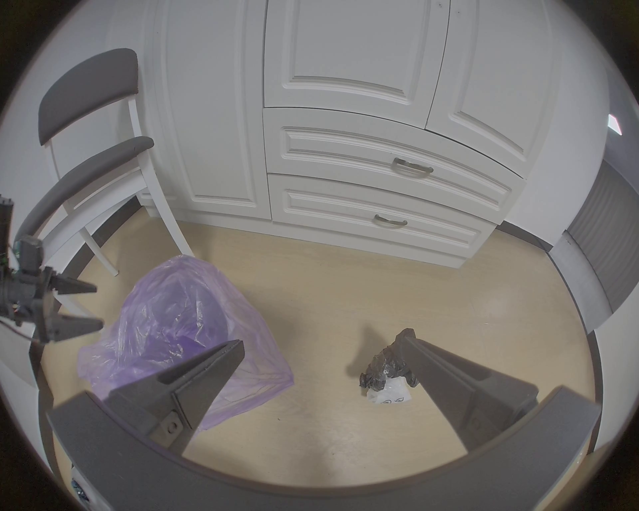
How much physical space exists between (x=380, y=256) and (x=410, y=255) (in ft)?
0.398

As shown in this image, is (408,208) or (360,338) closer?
(360,338)

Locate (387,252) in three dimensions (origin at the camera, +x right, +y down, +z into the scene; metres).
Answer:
(0.263, -0.013, 0.634)

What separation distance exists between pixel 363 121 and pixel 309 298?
488 mm

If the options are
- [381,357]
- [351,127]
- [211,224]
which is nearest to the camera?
[381,357]

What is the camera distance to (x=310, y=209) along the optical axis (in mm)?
548

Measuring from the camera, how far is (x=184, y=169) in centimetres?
48.3

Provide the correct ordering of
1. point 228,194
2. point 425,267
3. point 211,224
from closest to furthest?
point 228,194 → point 425,267 → point 211,224

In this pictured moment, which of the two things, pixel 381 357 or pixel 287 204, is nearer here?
pixel 381 357

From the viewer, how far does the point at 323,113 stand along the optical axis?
13.10 inches

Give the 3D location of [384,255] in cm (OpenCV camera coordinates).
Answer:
(25.2, 0.0, 64.4)

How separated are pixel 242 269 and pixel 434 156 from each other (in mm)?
658

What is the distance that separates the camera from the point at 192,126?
0.371 meters

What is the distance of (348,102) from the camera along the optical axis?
0.308 meters

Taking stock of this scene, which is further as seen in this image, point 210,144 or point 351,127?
point 210,144

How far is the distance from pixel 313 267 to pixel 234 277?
10.34 inches

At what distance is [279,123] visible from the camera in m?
0.362

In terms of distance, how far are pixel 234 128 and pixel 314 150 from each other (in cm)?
23.8

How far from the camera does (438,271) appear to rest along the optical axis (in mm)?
615

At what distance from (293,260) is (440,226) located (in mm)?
513

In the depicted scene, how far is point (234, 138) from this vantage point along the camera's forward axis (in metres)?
0.400

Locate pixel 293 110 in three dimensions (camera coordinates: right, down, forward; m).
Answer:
(-0.062, -0.347, 0.334)

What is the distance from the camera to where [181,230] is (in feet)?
2.154
